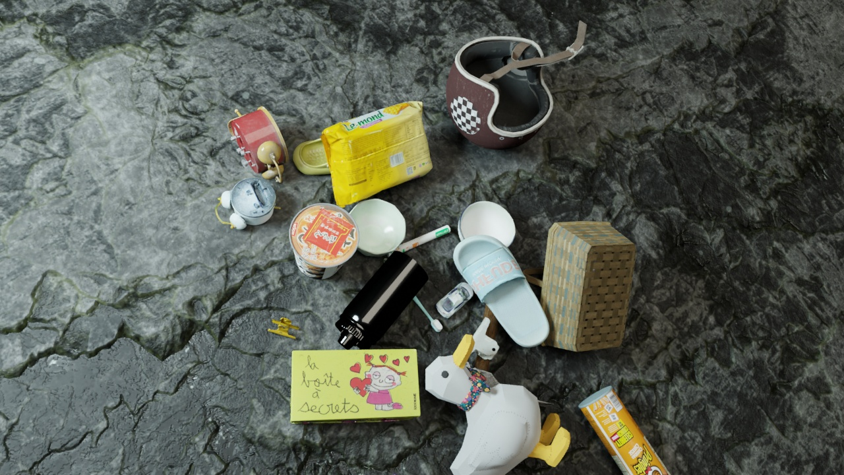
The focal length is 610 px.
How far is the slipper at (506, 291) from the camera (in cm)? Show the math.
Edge pixels: (467, 238), (544, 341)
Physical size across the line of sight ≈ 24.4 cm
Size in pixels = √((544 - 467)² + (341 - 238)²) = 129 px
Depth = focal length · physical size / size in pixels = 610 · 24.4 / 129 = 115.4 cm
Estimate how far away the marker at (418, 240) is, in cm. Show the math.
Edge pixels: (393, 251), (450, 227)
Physical size across the line of sight ≈ 12.6 cm
Size in pixels = √((450 - 393)² + (251 - 227)²) = 62 px
Depth = focal length · physical size / size in pixels = 610 · 12.6 / 62 = 124.0 cm
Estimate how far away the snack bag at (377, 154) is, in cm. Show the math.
Edge pixels: (328, 168), (426, 137)
Physical size across the line of sight ≈ 20.4 cm
Size in pixels = √((426 - 328)² + (168 - 137)²) = 103 px
Depth = focal length · physical size / size in pixels = 610 · 20.4 / 103 = 120.8 cm
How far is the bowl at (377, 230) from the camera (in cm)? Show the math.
Edge pixels: (377, 198), (377, 256)
Physical size across the line of sight ≈ 11.4 cm
Size in pixels = 256 - 198 = 58 px
Depth = focal length · physical size / size in pixels = 610 · 11.4 / 58 = 119.9 cm
